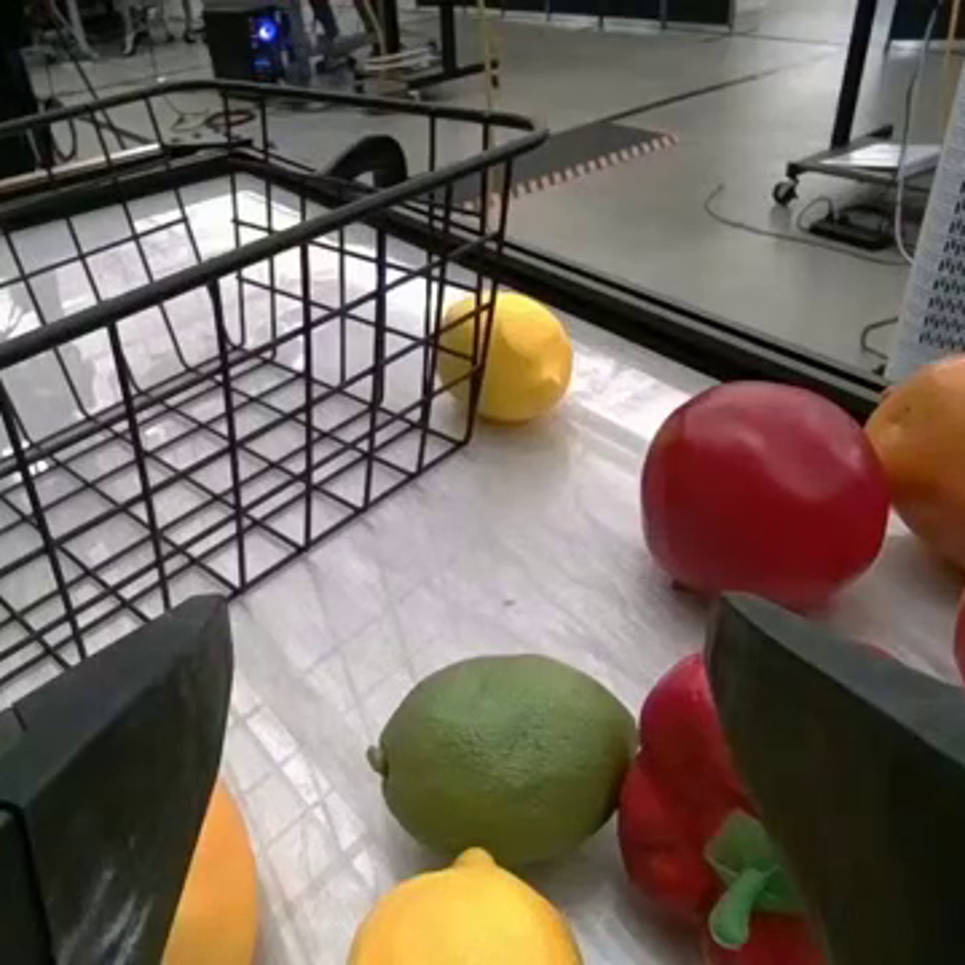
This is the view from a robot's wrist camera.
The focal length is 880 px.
Input: To slide the red round fruit seen at (765, 494) away from the centre of the photo, which side of it should I push, right or left?
Output: left
Input: Seen from the camera, which direction should I sweep my arm to get from the round green lime-like fruit seen at (505, 759) over to the red round fruit seen at (765, 494): right or left?
Output: right
Input: Suppose the picture is drawn on a screen starting at its top row. Which shows up first, the red round fruit seen at (765, 494) or the round green lime-like fruit seen at (505, 759)?
Output: the red round fruit
Input: Sweeping upward from the bottom border of the picture, would the round green lime-like fruit seen at (505, 759) be reached after the red round fruit seen at (765, 494)?
Output: no
